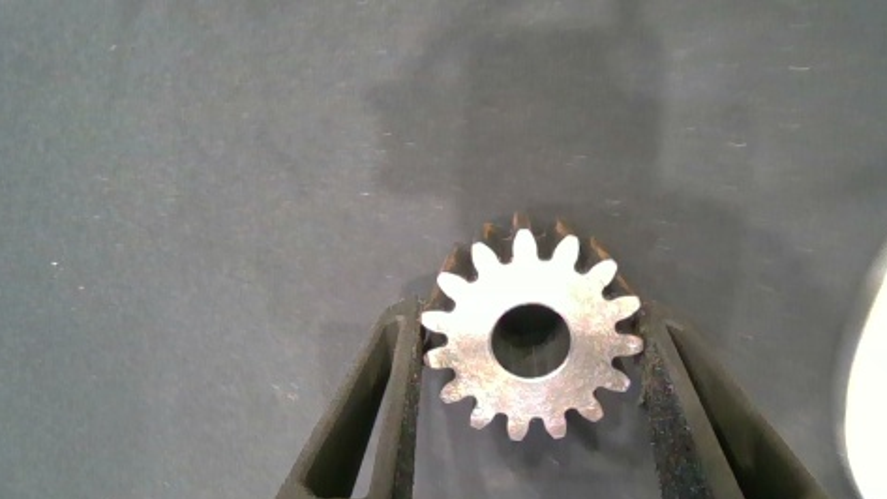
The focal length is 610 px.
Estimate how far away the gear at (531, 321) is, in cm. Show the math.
Real size: about 3.9 cm
Opposite edges: (523, 229), (540, 416)
Apparent size = sqrt((540 - 523)^2 + (416 - 229)^2) = 188 px
Distance = focal length * real size / apparent size = 610 * 3.9 / 188 = 12.7 cm
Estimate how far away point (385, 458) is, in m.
0.083
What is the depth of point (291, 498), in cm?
7.6
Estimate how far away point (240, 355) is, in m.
0.151
